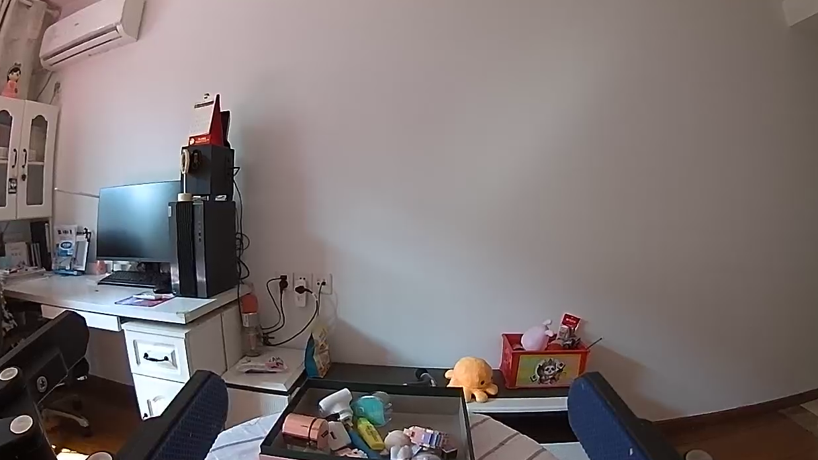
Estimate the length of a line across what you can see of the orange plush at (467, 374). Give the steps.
Physical span ≈ 17.2 cm
Edge pixels: (456, 362), (488, 396)
Span in the image = √((488 − 456)² + (396 − 362)²) = 47 px
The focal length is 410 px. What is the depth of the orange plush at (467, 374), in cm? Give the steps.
Distance from the camera = focal length × physical span ÷ span in the image = 410 × 17.2 ÷ 47 = 150.0 cm
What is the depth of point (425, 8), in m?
1.58
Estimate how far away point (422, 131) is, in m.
1.64
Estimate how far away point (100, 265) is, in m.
1.78
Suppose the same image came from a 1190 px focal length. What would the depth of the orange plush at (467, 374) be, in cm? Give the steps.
Distance from the camera = focal length × physical span ÷ span in the image = 1190 × 17.2 ÷ 47 = 435.5 cm
